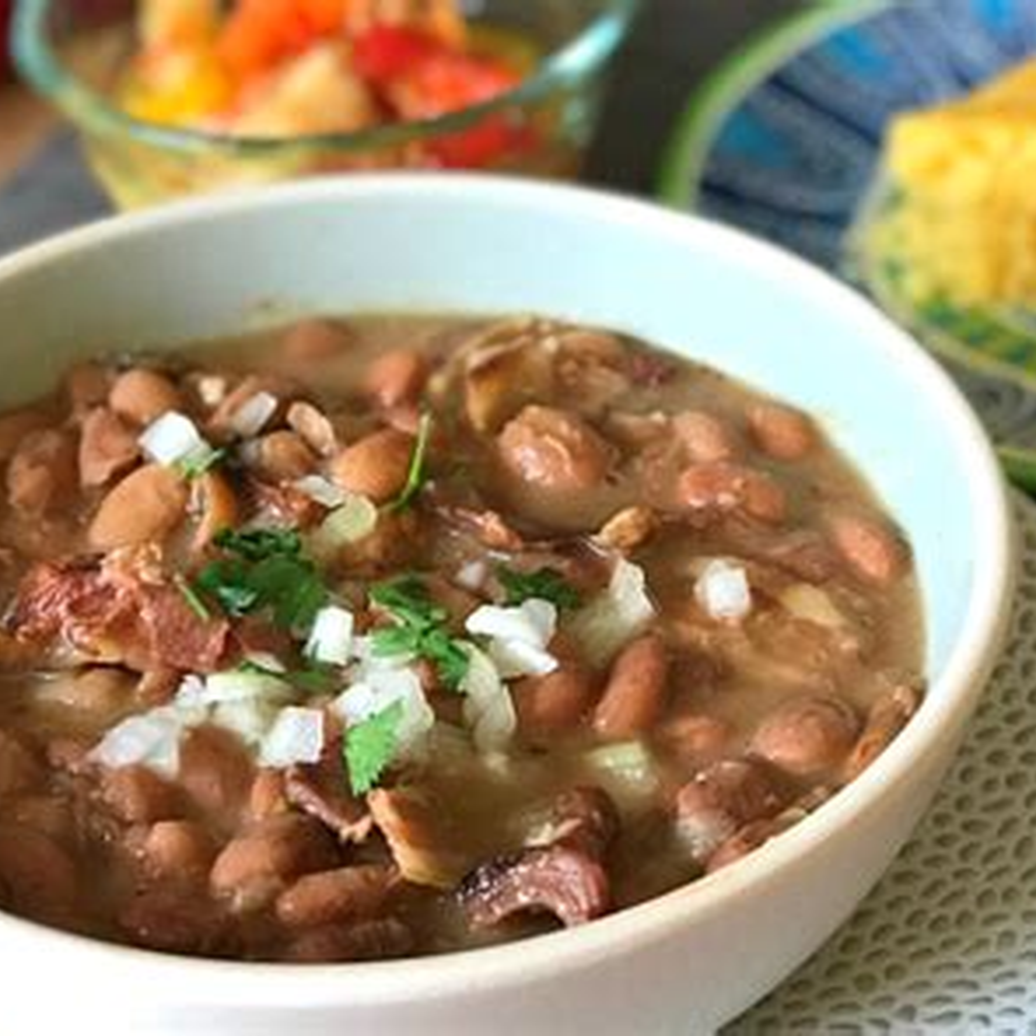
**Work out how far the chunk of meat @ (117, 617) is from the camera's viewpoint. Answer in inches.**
19.5 inches

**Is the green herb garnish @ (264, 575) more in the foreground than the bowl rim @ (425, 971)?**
no

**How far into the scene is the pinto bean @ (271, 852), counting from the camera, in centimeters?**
46.6 centimeters

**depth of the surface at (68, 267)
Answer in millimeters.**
556 millimeters

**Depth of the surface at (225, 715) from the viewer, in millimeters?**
486 millimeters

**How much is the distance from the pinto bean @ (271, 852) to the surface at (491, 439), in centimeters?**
9.6 centimeters

